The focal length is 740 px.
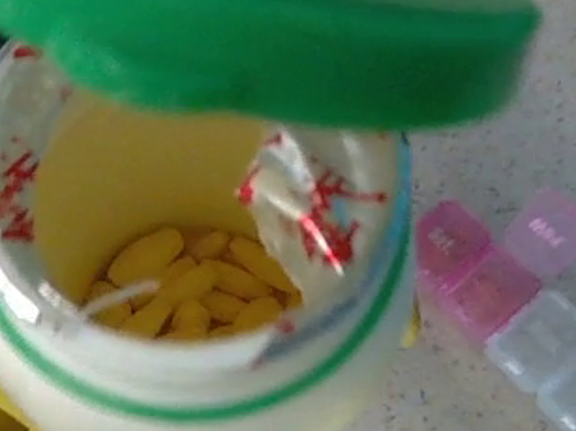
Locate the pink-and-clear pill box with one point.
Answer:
(515,306)

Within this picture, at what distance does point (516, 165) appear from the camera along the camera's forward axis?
0.387 meters

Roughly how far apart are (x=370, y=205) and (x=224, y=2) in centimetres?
2.4

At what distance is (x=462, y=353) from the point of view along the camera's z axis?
0.349 meters

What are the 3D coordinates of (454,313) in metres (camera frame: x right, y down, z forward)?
(0.073, 0.044, 0.343)

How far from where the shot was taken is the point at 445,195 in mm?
379

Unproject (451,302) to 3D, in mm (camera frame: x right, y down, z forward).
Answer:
(70, 38, 338)

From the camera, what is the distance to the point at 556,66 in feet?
1.348

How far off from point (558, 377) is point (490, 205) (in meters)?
0.091

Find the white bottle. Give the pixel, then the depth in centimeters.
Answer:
(173,377), 5.6 centimeters

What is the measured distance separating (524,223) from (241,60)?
0.310 m

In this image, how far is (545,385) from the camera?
0.323 meters

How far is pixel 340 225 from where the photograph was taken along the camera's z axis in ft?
0.204

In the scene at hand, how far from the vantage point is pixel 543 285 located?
342 mm

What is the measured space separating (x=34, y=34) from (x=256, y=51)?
1.5 centimetres

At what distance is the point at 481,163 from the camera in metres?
0.387
